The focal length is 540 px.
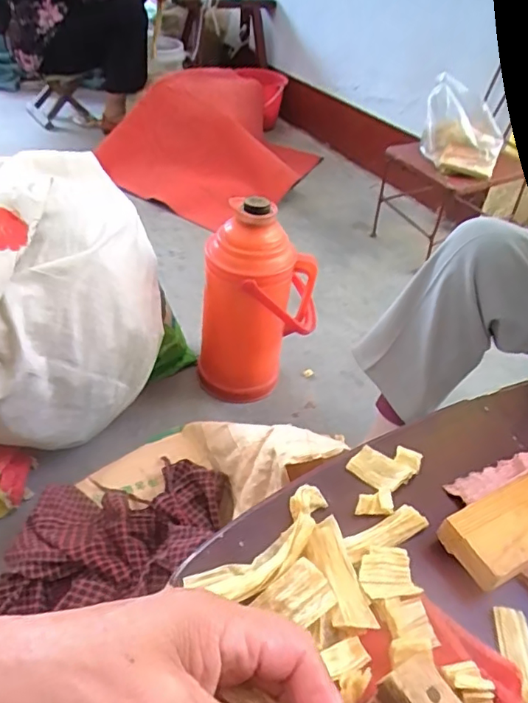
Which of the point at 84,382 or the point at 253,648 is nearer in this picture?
the point at 253,648

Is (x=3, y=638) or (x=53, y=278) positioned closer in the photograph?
(x=3, y=638)

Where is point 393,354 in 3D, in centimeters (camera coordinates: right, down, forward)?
(19.6, 0.5, 81.8)

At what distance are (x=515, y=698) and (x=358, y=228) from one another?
5.247 ft

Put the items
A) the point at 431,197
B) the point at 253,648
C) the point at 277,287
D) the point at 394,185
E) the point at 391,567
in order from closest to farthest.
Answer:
the point at 253,648 → the point at 391,567 → the point at 277,287 → the point at 394,185 → the point at 431,197

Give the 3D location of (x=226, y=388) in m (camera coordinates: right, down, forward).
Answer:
(-0.071, 0.071, 1.034)

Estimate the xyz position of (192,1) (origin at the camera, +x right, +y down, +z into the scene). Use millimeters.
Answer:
(-317, -1548, 2386)

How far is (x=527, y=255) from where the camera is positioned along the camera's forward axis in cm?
72.1

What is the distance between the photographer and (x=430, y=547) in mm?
373

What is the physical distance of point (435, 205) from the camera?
1828mm

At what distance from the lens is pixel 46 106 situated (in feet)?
7.055

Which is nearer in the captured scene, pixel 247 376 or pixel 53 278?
pixel 53 278

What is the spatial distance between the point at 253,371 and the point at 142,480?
313 millimetres

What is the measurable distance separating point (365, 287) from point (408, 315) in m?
0.708

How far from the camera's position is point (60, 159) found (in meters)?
0.896

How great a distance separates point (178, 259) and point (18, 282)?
0.734 meters

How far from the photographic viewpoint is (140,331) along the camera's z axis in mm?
895

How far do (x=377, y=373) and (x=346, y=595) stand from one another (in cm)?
54.5

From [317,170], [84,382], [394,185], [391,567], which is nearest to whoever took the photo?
[391,567]

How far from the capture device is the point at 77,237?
0.792 m

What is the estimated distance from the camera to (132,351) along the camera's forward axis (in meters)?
0.886

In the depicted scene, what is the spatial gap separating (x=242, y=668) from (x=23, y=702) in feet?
0.251

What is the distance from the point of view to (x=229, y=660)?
0.673 feet
